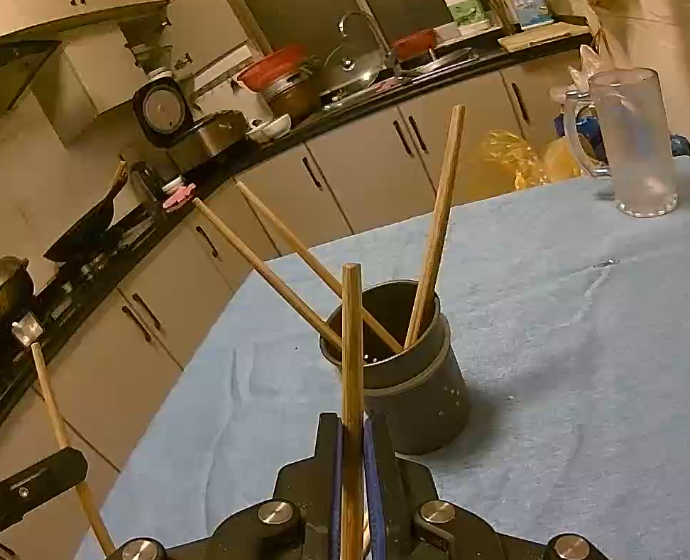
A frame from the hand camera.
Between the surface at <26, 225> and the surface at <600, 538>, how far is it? Around 1.81 metres
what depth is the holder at Around 0.25 metres
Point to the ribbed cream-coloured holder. Not in frame
